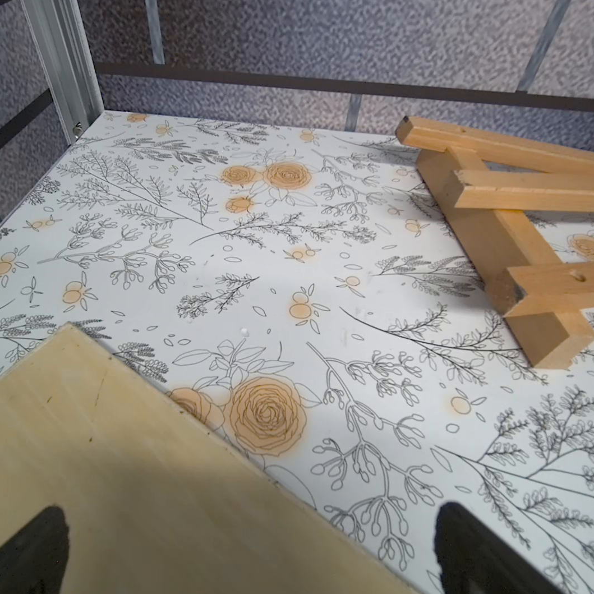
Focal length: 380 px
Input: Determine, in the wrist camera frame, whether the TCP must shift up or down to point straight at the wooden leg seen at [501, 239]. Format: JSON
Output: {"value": "up"}
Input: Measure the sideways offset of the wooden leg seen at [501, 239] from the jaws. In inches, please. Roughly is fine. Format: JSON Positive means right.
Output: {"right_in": 6}
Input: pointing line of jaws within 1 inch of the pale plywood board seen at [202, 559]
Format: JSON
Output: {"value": false}
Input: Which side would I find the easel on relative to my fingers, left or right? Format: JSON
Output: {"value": "right"}
